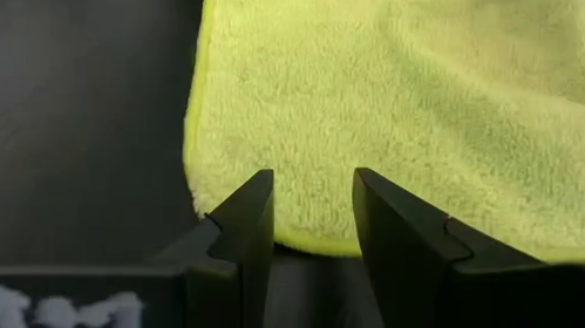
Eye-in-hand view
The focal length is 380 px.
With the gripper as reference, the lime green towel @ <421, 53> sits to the right.
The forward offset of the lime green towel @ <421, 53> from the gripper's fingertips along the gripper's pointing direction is 7.8 cm.
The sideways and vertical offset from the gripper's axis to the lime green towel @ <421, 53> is 5.5 cm to the right and 2.3 cm up.
